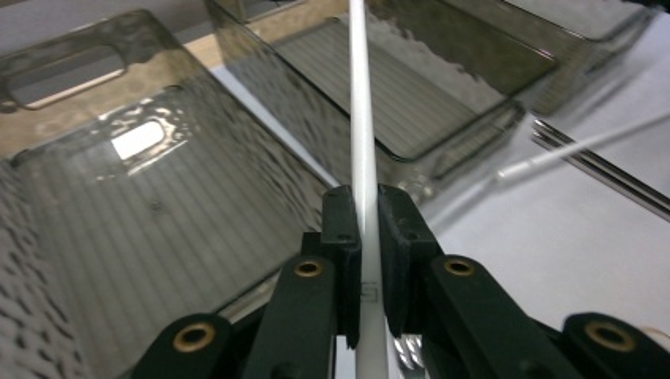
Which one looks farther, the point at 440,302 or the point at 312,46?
the point at 312,46

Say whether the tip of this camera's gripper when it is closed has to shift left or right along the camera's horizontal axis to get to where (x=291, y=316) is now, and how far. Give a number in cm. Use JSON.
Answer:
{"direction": "left", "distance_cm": 1.7}

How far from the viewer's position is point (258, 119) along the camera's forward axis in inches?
7.81

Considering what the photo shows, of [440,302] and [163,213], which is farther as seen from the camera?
[163,213]

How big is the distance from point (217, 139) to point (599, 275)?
29.9 cm

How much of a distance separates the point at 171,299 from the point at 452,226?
0.19 metres

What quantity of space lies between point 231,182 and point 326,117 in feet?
0.31

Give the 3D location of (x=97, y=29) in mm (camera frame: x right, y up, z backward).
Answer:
(-186, 126, -266)

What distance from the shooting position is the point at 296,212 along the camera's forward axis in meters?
0.24

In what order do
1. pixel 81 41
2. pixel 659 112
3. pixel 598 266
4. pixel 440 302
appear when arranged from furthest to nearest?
pixel 659 112
pixel 81 41
pixel 598 266
pixel 440 302

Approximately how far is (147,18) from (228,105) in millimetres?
129

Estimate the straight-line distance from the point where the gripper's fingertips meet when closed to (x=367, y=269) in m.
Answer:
0.03

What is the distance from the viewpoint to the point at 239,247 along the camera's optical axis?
234 millimetres

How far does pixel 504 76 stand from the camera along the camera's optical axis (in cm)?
27.0

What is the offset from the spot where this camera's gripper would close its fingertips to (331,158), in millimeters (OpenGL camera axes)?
(-12, 31, -141)

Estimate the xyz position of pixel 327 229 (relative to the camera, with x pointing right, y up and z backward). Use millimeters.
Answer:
(-2, -10, -83)

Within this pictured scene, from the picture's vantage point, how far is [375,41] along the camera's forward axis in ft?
1.24

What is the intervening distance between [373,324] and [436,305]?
0.90 inches

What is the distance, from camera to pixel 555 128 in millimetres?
299

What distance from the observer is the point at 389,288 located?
81mm

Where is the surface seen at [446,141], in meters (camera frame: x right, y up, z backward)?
(0.062, 0.027, -0.190)

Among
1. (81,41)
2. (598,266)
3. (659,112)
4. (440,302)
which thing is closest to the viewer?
(440,302)

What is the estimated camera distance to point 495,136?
0.25m

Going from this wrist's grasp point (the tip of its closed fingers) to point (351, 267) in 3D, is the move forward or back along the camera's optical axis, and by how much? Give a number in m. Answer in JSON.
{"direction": "back", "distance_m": 0.037}

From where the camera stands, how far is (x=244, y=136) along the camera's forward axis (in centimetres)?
23.9

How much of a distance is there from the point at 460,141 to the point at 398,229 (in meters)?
0.14
